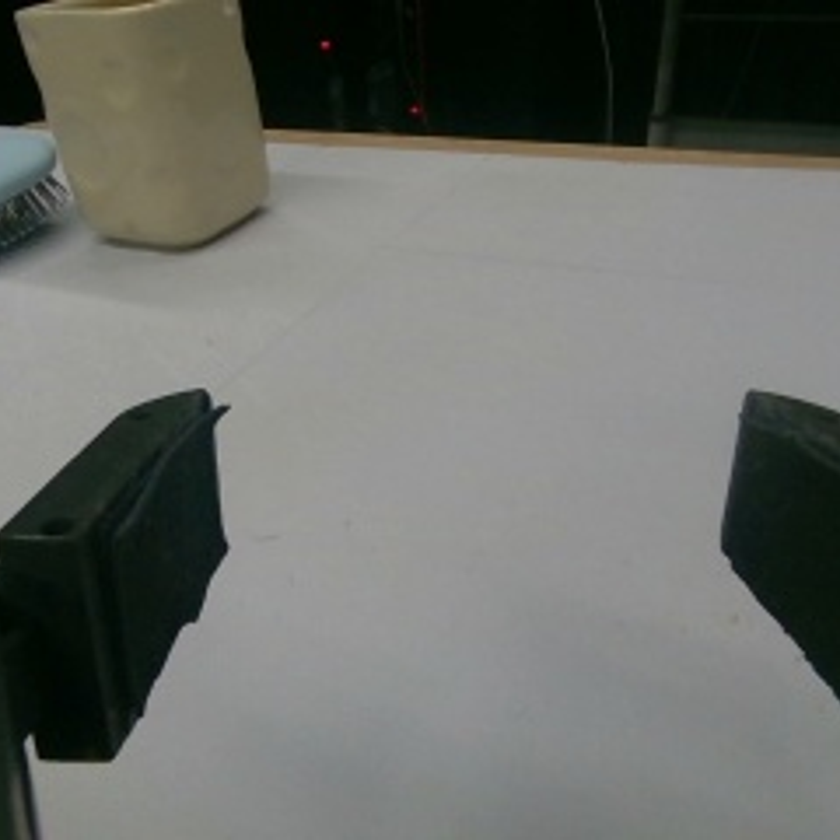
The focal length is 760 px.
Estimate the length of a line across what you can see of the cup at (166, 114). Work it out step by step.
Actual size: about 9.3 cm
Opposite edges: (57, 136), (252, 97)
Apparent size = sqrt((252 - 57)^2 + (136 - 97)^2) = 199 px
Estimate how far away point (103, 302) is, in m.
0.33
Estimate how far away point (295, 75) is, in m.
1.78
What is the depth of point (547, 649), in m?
0.17
